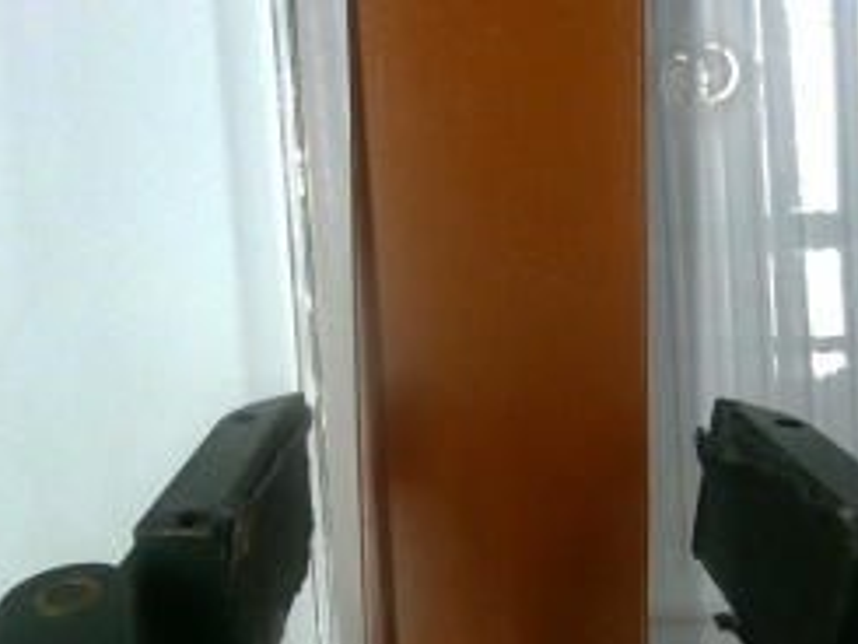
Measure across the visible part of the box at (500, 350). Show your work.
Physical span ≈ 4.6 cm
Edge pixels: (358, 350), (646, 350)
Span in the image = 646 - 358 = 288 px
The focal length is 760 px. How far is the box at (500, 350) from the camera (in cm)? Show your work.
Depth = focal length * physical span / span in the image = 760 * 4.6 / 288 = 12.1 cm
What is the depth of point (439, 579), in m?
0.12
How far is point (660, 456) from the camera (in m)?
0.18
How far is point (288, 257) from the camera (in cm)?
19.1
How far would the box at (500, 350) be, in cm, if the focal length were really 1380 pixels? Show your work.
Depth = focal length * physical span / span in the image = 1380 * 4.6 / 288 = 22.0 cm
